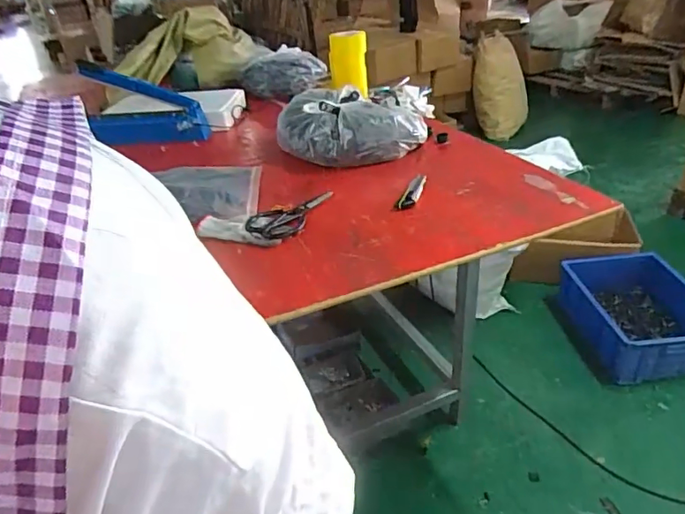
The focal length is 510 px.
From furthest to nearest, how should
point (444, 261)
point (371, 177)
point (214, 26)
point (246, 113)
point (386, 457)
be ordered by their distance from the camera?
point (214, 26), point (246, 113), point (386, 457), point (371, 177), point (444, 261)

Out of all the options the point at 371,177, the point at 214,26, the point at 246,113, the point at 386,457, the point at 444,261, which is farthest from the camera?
the point at 214,26

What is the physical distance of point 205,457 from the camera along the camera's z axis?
170mm

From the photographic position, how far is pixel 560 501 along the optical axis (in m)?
1.293

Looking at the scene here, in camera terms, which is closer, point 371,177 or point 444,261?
point 444,261

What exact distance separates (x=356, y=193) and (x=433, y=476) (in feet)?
2.630

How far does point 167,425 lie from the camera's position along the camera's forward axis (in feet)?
0.511

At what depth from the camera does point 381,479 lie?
4.531 ft

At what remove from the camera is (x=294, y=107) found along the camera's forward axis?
52.36 inches

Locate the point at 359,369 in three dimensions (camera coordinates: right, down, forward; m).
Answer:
(0.056, 0.364, 1.664)

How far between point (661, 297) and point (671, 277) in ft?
0.245

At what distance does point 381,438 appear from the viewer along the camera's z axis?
4.843ft

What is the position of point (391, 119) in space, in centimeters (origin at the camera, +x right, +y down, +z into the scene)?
(12.1, -33.8, 126.8)

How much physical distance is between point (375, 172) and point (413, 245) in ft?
1.176

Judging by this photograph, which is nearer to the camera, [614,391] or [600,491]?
[600,491]

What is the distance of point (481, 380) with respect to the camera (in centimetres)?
159.7

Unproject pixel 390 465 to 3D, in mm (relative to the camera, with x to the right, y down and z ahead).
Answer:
(133, 575, 1418)

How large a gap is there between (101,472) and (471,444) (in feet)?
4.754

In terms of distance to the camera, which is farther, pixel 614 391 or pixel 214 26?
pixel 214 26

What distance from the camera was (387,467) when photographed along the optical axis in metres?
1.413

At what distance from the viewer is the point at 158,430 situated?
0.154 metres

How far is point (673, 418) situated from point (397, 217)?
1.081 meters

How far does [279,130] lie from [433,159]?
416mm
